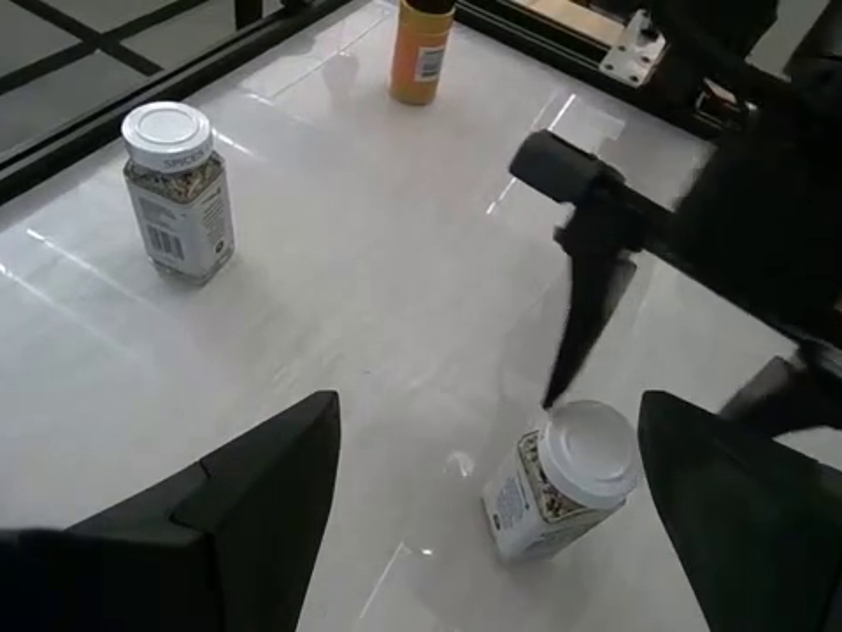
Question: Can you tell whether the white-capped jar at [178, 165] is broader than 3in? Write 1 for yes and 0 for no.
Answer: 0

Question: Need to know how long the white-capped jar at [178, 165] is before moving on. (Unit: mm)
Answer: Somewhere around 113mm.

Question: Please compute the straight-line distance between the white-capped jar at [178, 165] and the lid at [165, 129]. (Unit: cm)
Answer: Straight line: 2.1cm.

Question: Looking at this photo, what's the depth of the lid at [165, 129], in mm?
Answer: The depth is 303mm.

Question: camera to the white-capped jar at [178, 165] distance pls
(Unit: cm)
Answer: About 30.2cm.

